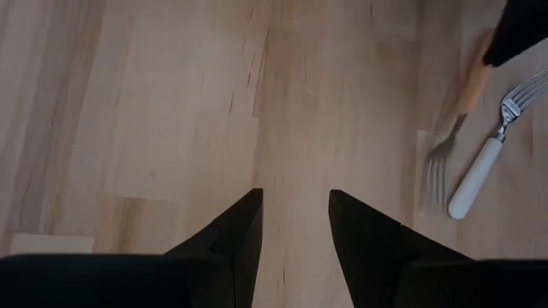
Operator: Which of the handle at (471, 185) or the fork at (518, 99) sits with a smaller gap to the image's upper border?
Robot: the fork
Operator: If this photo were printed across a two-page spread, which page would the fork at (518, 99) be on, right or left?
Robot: right
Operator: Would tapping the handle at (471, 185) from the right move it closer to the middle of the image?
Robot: yes
